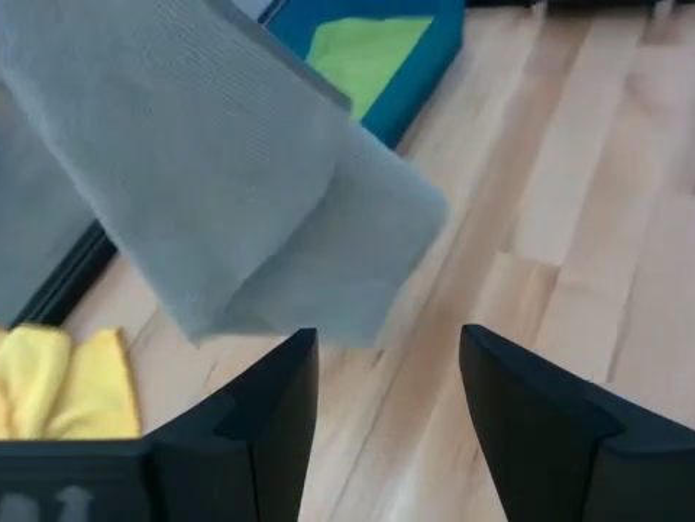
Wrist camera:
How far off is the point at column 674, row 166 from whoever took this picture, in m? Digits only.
0.339
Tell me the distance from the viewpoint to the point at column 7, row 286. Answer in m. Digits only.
1.914
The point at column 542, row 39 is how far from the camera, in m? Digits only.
0.455
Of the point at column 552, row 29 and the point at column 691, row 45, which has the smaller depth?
point at column 691, row 45
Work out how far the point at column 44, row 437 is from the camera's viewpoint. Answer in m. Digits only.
0.364
